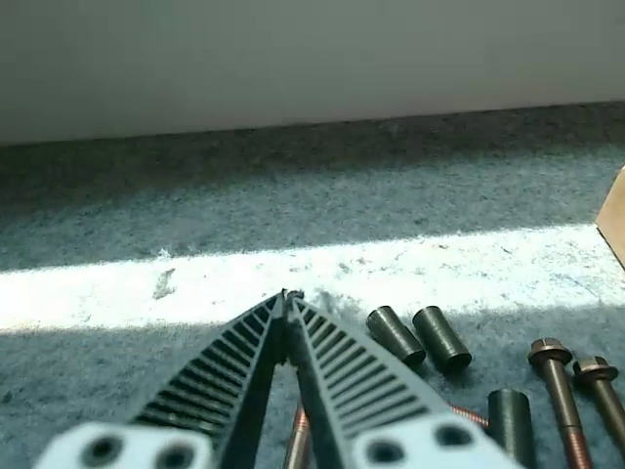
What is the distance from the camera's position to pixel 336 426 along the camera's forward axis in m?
0.080

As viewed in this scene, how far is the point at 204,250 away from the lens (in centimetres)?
31.2

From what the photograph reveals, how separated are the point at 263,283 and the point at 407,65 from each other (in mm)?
277

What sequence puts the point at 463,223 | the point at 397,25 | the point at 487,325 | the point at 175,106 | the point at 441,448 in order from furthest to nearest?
the point at 175,106
the point at 397,25
the point at 463,223
the point at 487,325
the point at 441,448

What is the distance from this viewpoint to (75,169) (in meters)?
0.405

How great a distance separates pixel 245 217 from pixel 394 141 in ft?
0.567

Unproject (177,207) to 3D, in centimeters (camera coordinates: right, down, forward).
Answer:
(-10.8, -2.2, 35.4)

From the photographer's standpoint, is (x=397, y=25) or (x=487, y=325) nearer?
(x=487, y=325)

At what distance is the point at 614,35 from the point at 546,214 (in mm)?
243

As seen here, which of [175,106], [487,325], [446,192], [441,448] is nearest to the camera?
[441,448]

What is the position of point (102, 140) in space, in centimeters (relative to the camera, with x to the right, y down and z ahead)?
(-21.3, -9.5, 44.7)

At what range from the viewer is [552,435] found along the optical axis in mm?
205

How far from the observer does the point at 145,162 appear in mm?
410

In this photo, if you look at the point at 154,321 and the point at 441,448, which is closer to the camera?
the point at 441,448

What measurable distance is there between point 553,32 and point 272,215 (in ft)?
1.081

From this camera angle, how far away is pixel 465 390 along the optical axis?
0.224 m

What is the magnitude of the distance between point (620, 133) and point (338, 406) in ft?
1.518

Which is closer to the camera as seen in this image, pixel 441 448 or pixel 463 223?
pixel 441 448

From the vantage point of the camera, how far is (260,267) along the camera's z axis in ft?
0.976

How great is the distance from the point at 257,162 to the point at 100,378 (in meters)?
0.228

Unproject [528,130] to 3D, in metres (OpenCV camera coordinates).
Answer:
(0.212, -0.102, 0.433)

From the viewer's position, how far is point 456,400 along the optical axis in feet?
0.723

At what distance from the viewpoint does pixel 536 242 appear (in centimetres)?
30.7
